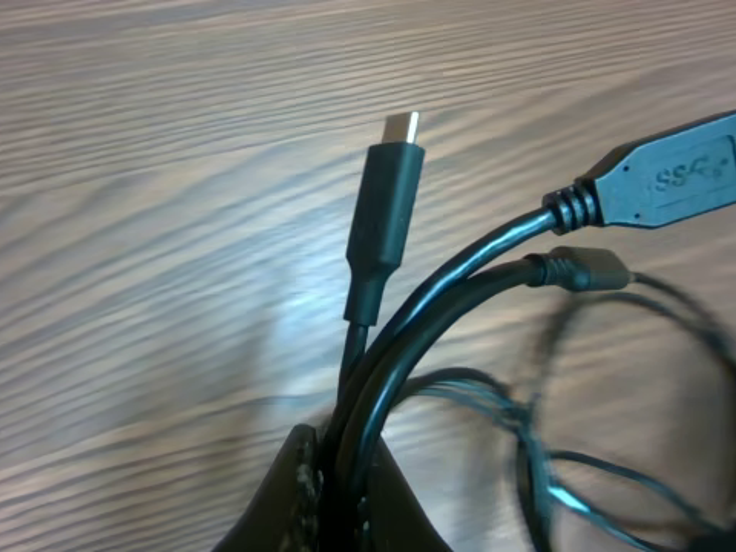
is the camera less than 500 millimetres away from the point at (243,48)
1. No 2. Yes
Answer: 2
How far back from the lens is the point at (259,285)?
1. 249 millimetres 2. 377 millimetres
Answer: 1
How far into the scene is the point at (301,489), counting from the camera?
1. 40 millimetres 2. 68 millimetres
Answer: 2
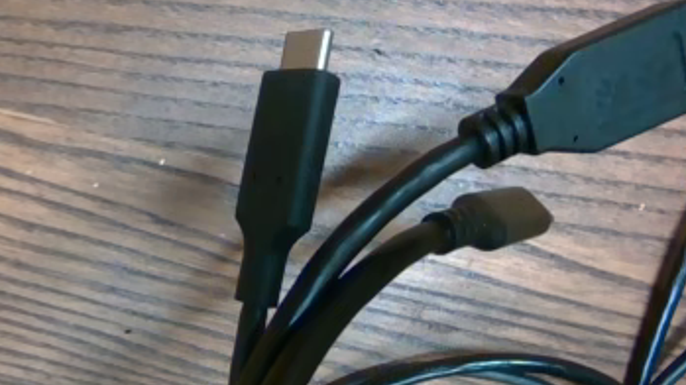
is the camera less than 60 millimetres away from the point at (374,279)
1. No 2. Yes
Answer: 1
How far back from the lens is the point at (415,61)?
1. 72 millimetres 2. 116 millimetres 3. 188 millimetres
Answer: 3
How far into the scene is the point at (91,344), counting from the camera?
1. 37 millimetres 2. 101 millimetres 3. 166 millimetres 4. 62 millimetres
Answer: 3
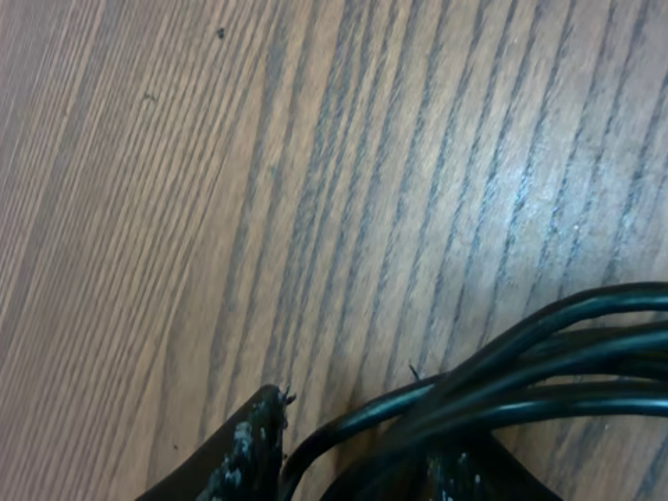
is the camera less than 400 millimetres away from the point at (10,411)
1. No 2. Yes
Answer: 2
How far back from the lens is the point at (274,262)?
1. 223 millimetres 2. 138 millimetres
Answer: 2
How far into the scene is the point at (590,361), counting from the camera?
1. 83 millimetres 2. 43 millimetres
Answer: 1
